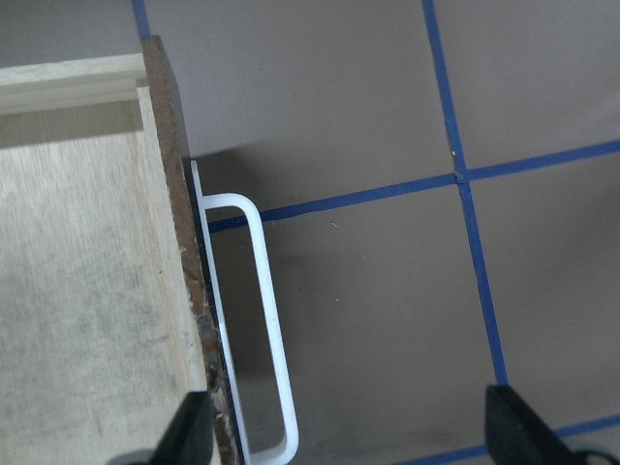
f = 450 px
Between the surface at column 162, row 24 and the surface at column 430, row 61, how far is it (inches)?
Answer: 9.0 in
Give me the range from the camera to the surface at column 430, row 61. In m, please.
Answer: 0.380 m
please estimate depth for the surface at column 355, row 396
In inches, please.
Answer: 15.5 in
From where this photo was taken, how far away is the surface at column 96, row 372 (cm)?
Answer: 28.5 cm
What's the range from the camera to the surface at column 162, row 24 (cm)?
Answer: 37.6 cm
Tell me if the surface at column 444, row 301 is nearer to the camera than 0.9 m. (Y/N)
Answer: Y
